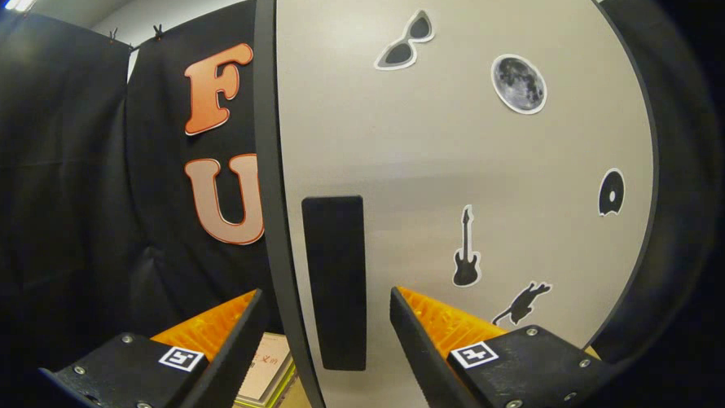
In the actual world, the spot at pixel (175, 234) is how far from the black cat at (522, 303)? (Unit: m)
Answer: 0.959m
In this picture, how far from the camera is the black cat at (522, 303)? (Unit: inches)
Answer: 6.5in
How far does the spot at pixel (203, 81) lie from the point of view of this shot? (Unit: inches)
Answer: 26.5in
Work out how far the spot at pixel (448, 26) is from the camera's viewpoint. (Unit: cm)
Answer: 13.3cm
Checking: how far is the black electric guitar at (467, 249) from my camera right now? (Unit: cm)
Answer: 16.0cm
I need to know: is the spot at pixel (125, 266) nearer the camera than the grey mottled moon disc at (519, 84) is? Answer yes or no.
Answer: no
